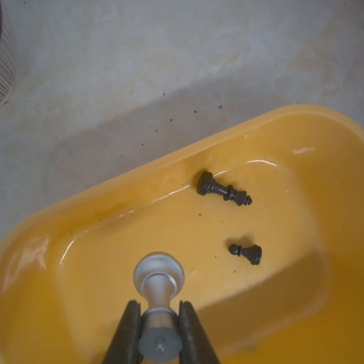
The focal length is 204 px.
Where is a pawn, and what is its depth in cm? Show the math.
Location: (247, 254)
Edges: (231, 253), (261, 254)
Span in pixels = √((261 − 231)² + (254 − 253)²) = 30 px
Actual span ≈ 2.3 cm
Distance from the camera = focal length × actual span ÷ span in pixels = 204 × 2.3 ÷ 30 = 15.6 cm
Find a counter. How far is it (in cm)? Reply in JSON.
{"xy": [123, 63], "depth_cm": 18.4}
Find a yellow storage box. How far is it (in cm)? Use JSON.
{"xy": [360, 205], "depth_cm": 13.3}
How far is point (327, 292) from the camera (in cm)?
16.8
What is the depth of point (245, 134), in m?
0.12
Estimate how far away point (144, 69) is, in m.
0.18
